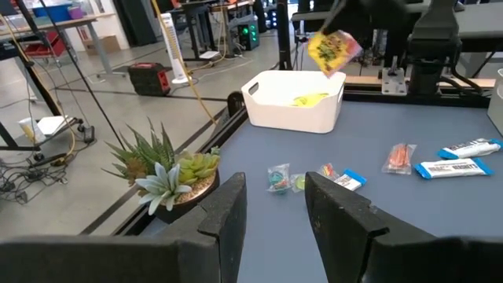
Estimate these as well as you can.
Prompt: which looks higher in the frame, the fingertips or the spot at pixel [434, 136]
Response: In the frame, the spot at pixel [434, 136] appears higher than the fingertips.

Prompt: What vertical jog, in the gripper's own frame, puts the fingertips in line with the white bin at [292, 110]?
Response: Move the gripper 50 millimetres down.

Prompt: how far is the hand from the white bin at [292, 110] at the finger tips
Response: My estimate: 388 millimetres.

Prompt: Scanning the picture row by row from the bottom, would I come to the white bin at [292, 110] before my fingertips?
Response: No.

